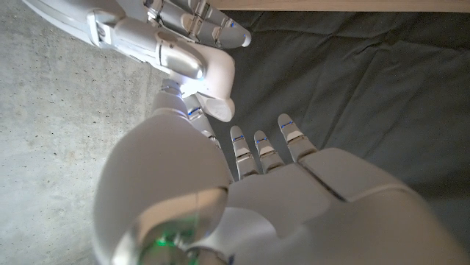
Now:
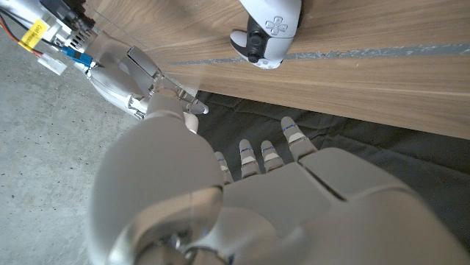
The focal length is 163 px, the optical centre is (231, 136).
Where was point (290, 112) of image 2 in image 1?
[332, 18]
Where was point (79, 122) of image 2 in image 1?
[83, 73]
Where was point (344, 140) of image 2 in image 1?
[407, 47]
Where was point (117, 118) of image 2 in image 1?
[120, 62]
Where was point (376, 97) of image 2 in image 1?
out of view
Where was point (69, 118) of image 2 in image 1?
[70, 69]
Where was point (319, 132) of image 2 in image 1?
[371, 41]
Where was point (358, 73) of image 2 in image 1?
out of view
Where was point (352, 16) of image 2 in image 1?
out of view
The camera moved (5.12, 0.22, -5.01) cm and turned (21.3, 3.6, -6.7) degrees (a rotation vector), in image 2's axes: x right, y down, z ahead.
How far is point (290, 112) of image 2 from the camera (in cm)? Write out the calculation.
Same point in image 1: (332, 18)
Lens distortion: small, but non-square pixels can throw off triangulation
Depth ≈ 57.8 cm
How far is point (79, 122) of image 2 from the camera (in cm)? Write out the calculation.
Same point in image 1: (83, 73)
Lens distortion: small, but non-square pixels can throw off triangulation
Depth ≈ 67.5 cm
